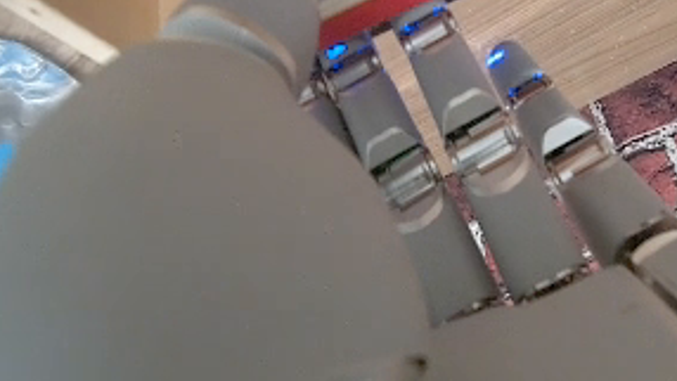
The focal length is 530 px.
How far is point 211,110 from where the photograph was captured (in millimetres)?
66

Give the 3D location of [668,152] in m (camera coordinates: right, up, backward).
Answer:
(0.283, 0.030, -0.408)

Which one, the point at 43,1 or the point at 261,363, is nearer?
the point at 261,363

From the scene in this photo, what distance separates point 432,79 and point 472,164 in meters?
0.023

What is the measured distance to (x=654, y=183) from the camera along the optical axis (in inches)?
16.15

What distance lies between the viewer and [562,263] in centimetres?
10.0

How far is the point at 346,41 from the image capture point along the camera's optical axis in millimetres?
135

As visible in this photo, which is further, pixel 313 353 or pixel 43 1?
pixel 43 1

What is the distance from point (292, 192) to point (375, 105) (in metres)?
0.074

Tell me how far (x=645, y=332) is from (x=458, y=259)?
0.179ft

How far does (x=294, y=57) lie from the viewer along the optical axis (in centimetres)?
9.3

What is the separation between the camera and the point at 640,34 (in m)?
0.372

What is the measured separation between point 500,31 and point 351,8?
247mm

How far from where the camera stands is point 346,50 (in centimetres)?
13.6

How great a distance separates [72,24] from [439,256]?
0.089 meters

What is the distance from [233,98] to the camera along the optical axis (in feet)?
0.225

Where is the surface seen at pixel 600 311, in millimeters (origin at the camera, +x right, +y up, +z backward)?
(32, -14, -60)

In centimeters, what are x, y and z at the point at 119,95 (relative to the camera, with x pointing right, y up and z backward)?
(-2.5, 1.0, -6.8)

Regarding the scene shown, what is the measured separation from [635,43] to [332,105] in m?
0.352

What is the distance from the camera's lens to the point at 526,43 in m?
0.358

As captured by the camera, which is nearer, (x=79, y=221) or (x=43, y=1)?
(x=79, y=221)
